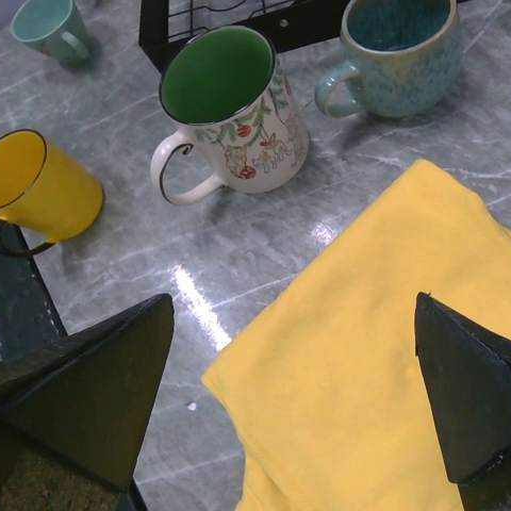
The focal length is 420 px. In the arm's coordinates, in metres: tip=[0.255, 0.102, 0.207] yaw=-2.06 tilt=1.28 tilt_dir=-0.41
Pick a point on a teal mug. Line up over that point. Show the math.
Teal mug: at (400, 66)
Where the gripper would land: (358, 368)
Gap right in the picture ≈ 0.051 m
Gap up in the picture ≈ 0.225 m
Picture right, in the arm's axes = (cos(yaw), sin(yaw)) = (cos(-2.06), sin(-2.06)) = (-0.470, -0.883)
Picture up, in the arm's axes = (-sin(yaw), cos(yaw)) = (0.883, -0.470)
Move = gap right · picture right + gap up · picture up = 0.051 · (-0.470, -0.883) + 0.225 · (0.883, -0.470) = (0.175, -0.151) m
Goal = tip + move = (0.255, 0.102) + (0.175, -0.151) = (0.430, -0.049) m
Distance to move = √(0.175² + (-0.151)²) = 0.231 m
Lined up to begin with (within 0.02 m)? 0.231 ≥ 0.02, so no
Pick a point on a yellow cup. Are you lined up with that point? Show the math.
Yellow cup: at (46, 201)
Where the gripper would land: (358, 368)
Gap right in the picture ≈ -0.284 m
Gap up in the picture ≈ 0.154 m
Picture right, in the arm's axes = (cos(yaw), sin(yaw)) = (cos(-2.06), sin(-2.06)) = (-0.470, -0.883)
Picture up, in the arm's axes = (-sin(yaw), cos(yaw)) = (0.883, -0.470)
Move = gap right · picture right + gap up · picture up = -0.284 · (-0.470, -0.883) + 0.154 · (0.883, -0.470) = (0.269, 0.178) m
Goal = tip + move = (0.255, 0.102) + (0.269, 0.178) = (0.524, 0.280) m
Distance to move = √(0.269² + 0.178²) = 0.323 m
Lined up (within 0.02 m)? 0.323 ≥ 0.02, so no
